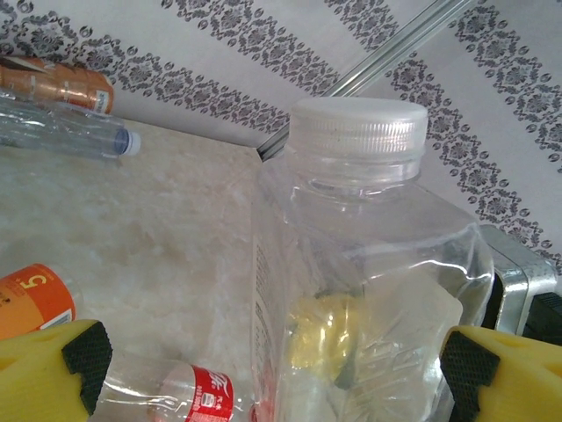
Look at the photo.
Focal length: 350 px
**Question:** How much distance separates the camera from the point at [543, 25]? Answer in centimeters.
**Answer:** Close to 54.8 cm.

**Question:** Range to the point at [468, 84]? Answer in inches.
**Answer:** Somewhere near 24.2 in.

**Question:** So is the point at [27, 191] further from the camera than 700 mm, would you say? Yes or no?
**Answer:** no

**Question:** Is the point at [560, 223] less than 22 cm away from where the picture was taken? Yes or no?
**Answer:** no

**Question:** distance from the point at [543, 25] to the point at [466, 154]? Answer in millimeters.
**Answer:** It's about 223 mm.

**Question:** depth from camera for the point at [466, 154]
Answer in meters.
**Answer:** I'd say 0.622 m.

